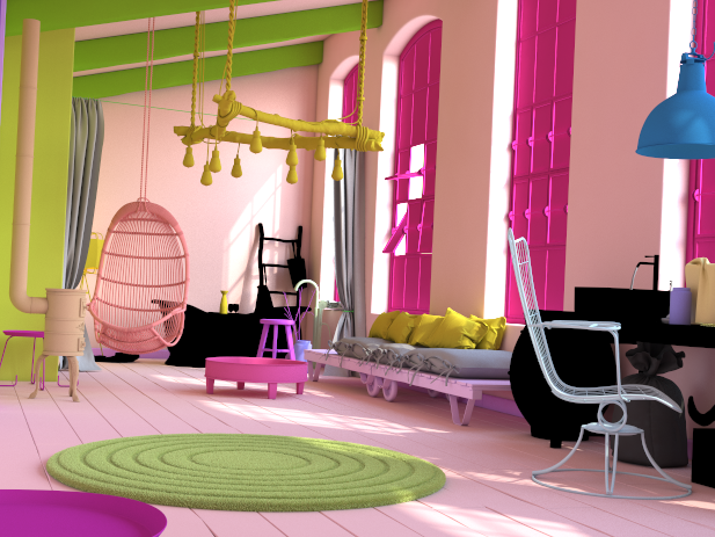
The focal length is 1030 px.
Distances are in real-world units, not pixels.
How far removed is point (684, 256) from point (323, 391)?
3.79 m

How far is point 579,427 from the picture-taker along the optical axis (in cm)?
665

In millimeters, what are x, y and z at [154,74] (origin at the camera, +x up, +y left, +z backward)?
(2341, 2454, -12388)

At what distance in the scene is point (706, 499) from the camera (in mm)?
4825

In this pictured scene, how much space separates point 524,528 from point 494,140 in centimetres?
521

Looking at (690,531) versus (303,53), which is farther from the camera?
(303,53)

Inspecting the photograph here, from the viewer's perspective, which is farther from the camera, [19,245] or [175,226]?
[175,226]

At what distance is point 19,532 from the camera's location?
1.77m

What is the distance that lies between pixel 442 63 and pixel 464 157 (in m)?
1.10

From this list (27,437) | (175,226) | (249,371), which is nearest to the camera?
(27,437)

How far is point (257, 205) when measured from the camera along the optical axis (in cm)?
1302

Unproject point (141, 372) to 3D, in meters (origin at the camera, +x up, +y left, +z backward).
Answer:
(-1.06, 2.19, -10.34)

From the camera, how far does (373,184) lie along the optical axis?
11251mm

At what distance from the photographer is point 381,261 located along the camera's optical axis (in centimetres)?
1118

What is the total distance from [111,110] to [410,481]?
29.2 ft

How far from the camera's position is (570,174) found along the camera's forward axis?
7.56 m

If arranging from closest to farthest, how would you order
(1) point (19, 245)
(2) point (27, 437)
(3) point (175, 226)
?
(2) point (27, 437) → (1) point (19, 245) → (3) point (175, 226)

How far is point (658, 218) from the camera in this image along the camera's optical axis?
657cm

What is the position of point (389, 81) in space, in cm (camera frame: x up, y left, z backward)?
(203, -35, -1123)

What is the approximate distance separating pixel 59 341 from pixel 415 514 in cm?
420

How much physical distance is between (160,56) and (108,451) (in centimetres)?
626

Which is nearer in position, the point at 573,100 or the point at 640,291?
the point at 640,291

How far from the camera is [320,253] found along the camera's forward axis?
12834 mm
